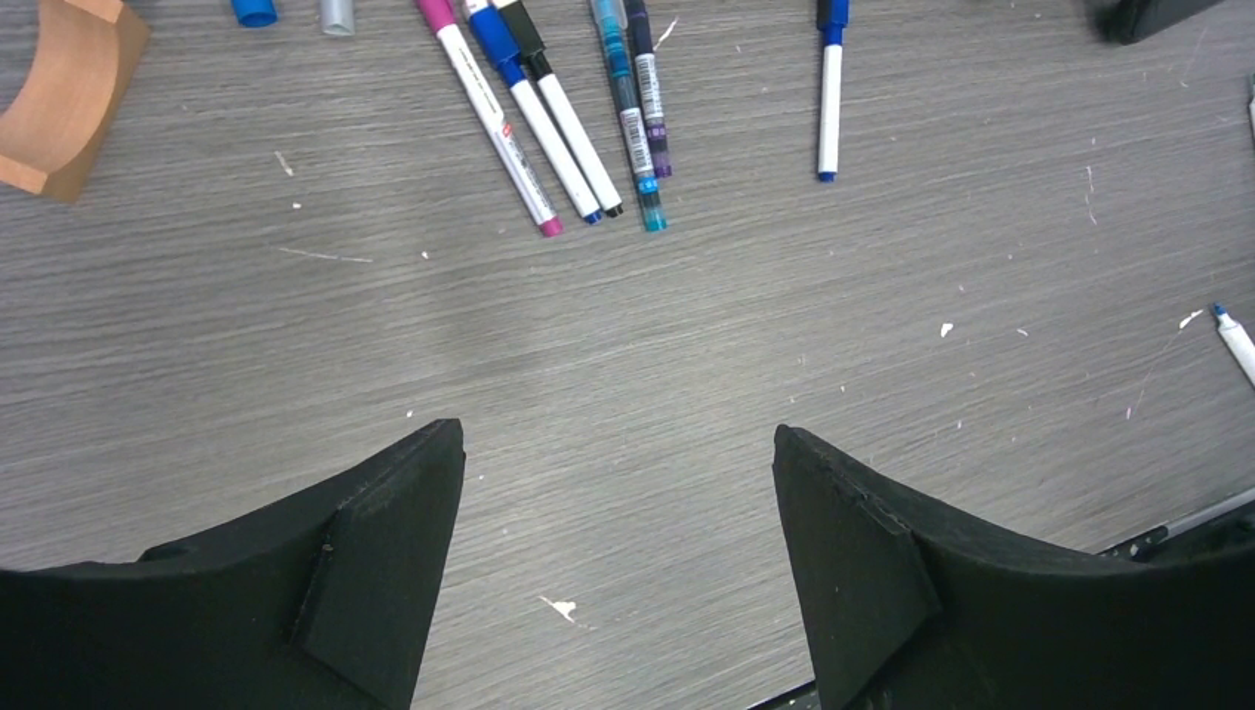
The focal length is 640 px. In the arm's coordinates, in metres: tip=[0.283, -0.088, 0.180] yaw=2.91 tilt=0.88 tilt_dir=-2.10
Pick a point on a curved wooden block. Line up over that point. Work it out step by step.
Curved wooden block: pixel (59, 96)
Spot straight below the gripper: (507, 381)
Error right in the image ≈ -0.165 m
Error up in the image ≈ 0.111 m
Image right, in the arm's axes = (cos(yaw), sin(yaw)) = (cos(2.91), sin(2.91)) = (-0.973, 0.230)
Image up, in the arm's axes = (-sin(yaw), cos(yaw)) = (-0.230, -0.973)
Move = error right × image right + error up × image up = -0.165 × (-0.973, 0.230) + 0.111 × (-0.230, -0.973) = (0.135, -0.146) m
New position = tip + move = (0.283, -0.088) + (0.135, -0.146) = (0.418, -0.234) m
Length of the move = √(0.135² + (-0.146)²) = 0.199 m
Lined up already (within 0.02 m)? 0.199 ≥ 0.02, so no
